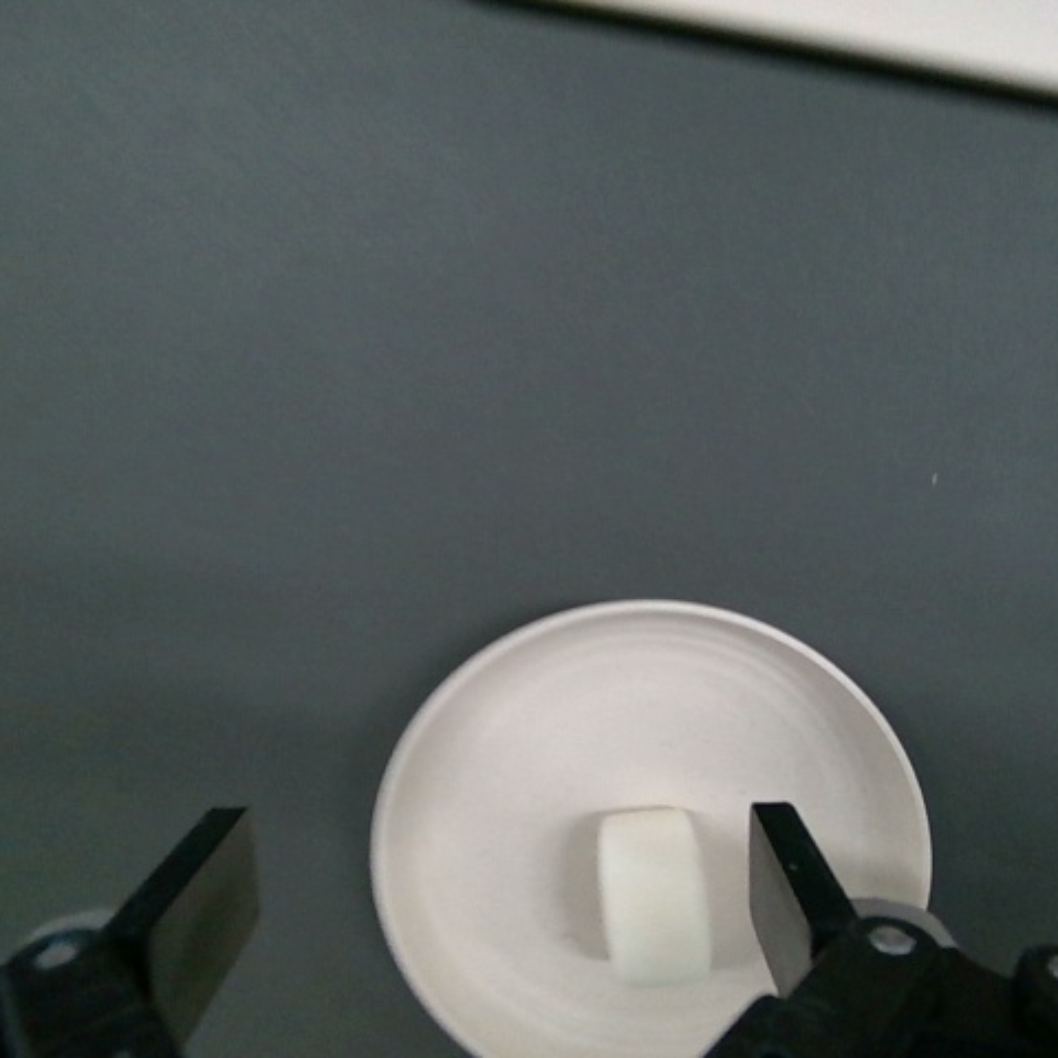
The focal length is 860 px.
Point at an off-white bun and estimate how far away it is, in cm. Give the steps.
Position in the image: (651, 895)
Endpoints: (600, 903), (705, 891)
Span in pixels = √((705 - 600)² + (903 - 891)²) = 106 px
Real span ≈ 3.9 cm
Distance = focal length · real span / span in pixels = 860 · 3.9 / 106 = 31.6 cm
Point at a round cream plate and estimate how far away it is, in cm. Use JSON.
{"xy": [510, 706], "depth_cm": 31.0}
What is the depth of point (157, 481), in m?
0.319
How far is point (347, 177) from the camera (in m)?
0.297
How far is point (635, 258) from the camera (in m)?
0.295
